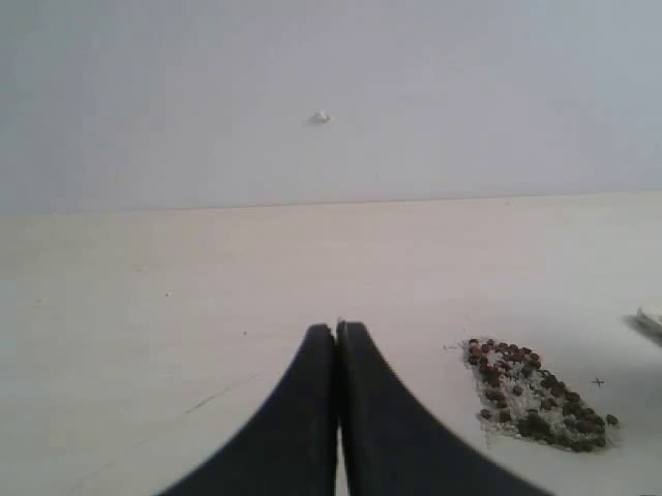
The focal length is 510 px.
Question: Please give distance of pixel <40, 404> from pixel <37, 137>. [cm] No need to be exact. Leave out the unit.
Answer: 37

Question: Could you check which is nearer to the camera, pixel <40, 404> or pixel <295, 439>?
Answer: pixel <295, 439>

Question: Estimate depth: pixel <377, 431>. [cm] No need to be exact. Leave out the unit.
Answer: 7

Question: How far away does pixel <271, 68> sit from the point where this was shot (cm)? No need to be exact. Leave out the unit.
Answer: 64

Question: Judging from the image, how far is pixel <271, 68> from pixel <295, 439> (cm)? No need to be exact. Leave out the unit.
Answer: 62

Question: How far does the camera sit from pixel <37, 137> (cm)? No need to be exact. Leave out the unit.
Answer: 63

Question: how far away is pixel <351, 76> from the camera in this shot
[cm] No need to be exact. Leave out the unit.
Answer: 66

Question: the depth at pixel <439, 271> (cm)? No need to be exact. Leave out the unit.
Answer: 58

